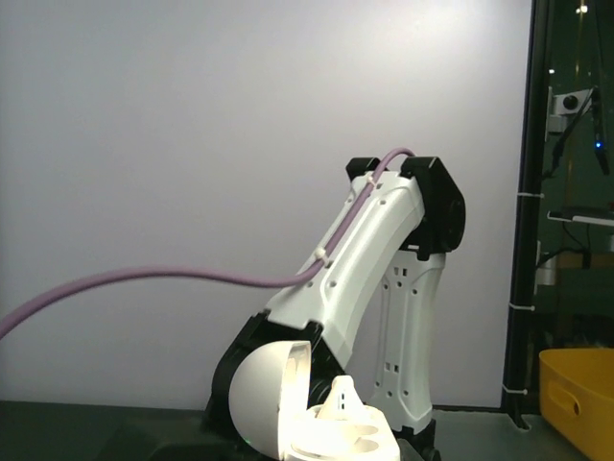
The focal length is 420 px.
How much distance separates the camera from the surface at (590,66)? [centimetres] I'd say 68.6 centimetres.
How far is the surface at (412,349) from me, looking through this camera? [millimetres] 427 millimetres.
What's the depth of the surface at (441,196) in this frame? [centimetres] Its depth is about 38.9 centimetres.
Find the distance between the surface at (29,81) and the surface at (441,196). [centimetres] I'd say 79.0 centimetres.
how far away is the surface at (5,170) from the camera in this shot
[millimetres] It's roughly 814 millimetres from the lens.
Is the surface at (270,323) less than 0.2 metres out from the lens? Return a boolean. false
